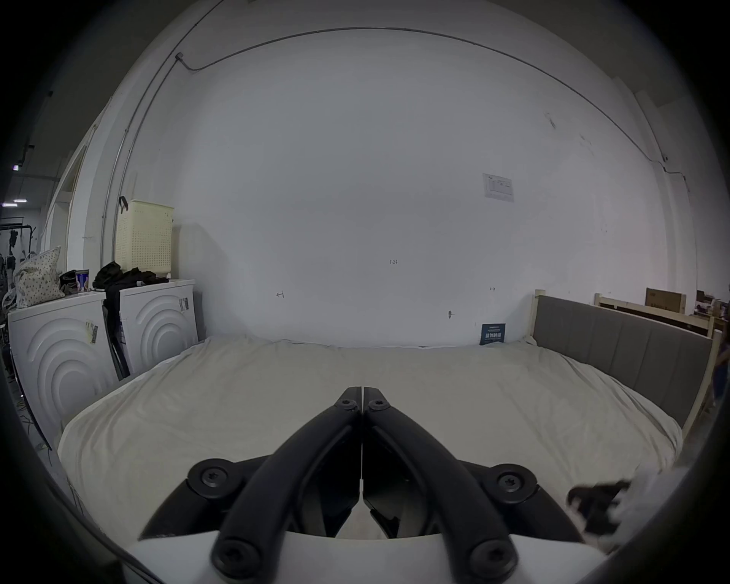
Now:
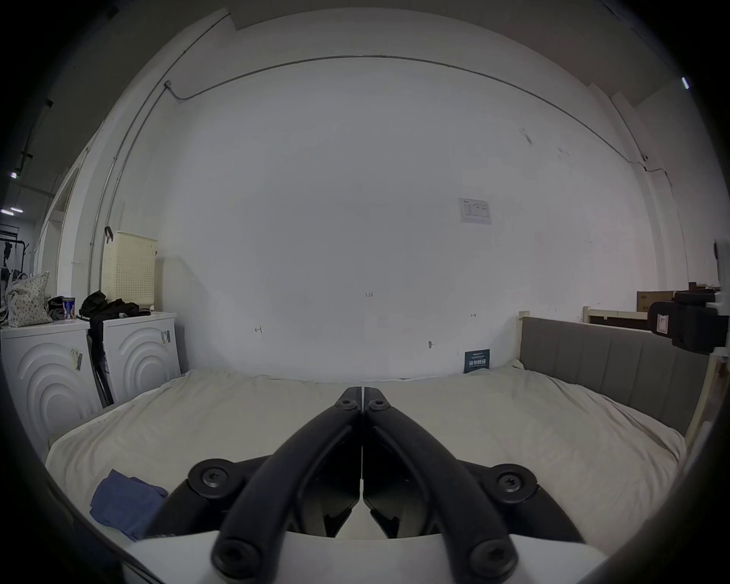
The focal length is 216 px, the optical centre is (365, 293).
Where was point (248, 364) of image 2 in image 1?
[268, 329]
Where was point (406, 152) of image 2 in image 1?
[433, 124]
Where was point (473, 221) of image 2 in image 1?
[497, 197]
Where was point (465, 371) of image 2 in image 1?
[482, 343]
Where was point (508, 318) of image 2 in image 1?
[524, 295]
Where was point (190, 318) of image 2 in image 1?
[208, 284]
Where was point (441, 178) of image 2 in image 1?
[467, 152]
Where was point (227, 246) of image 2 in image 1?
[248, 212]
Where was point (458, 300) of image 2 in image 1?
[479, 272]
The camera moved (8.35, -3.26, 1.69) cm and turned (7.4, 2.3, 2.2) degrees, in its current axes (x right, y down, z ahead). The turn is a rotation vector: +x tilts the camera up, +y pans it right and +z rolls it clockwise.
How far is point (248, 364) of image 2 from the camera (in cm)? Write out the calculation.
In image 1: (268, 329)
Lens distortion: too large to triangulate
Estimated depth ~ 114.8 cm
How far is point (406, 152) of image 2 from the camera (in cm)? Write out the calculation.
In image 1: (433, 124)
Lens distortion: too large to triangulate
Estimated depth ~ 118.0 cm
